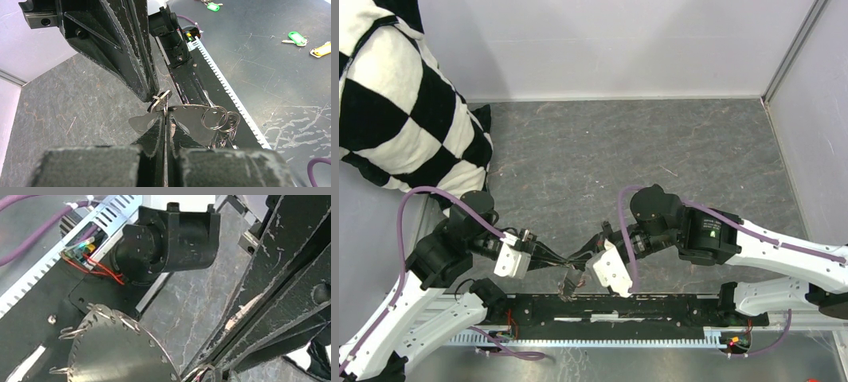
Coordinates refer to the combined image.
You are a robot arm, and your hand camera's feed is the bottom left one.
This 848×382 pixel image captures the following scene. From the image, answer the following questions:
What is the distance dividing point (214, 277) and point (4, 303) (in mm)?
289

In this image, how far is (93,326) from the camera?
0.21m

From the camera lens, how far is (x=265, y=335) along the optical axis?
156 mm

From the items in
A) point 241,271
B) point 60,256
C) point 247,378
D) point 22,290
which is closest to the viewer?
point 22,290

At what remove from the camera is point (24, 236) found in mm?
470

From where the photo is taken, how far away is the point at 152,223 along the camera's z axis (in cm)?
40.8

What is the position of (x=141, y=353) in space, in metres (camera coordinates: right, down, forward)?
(-0.011, 0.032, 0.191)

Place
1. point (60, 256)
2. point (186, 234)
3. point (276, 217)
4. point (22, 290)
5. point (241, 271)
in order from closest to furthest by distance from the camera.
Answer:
point (276, 217), point (186, 234), point (22, 290), point (60, 256), point (241, 271)

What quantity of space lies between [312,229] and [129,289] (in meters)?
0.38

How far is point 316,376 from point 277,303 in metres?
0.52

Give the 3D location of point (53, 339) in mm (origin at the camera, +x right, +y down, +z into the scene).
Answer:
(-121, 57, 441)

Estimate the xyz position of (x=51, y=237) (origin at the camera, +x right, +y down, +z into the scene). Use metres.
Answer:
(-0.131, -0.058, 0.487)

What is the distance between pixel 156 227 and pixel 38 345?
180 millimetres

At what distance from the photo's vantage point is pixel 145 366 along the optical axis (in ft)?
0.62

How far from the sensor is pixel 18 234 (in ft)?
1.54

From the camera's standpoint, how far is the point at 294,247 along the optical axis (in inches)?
5.82

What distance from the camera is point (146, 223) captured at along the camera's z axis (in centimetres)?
41.9

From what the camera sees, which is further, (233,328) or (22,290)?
(22,290)

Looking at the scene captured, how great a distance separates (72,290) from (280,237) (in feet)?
1.17

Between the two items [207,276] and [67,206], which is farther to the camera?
[207,276]

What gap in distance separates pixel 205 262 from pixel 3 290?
21.7 centimetres

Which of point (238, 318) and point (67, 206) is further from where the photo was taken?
point (67, 206)

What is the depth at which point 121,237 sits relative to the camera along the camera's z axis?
519 mm
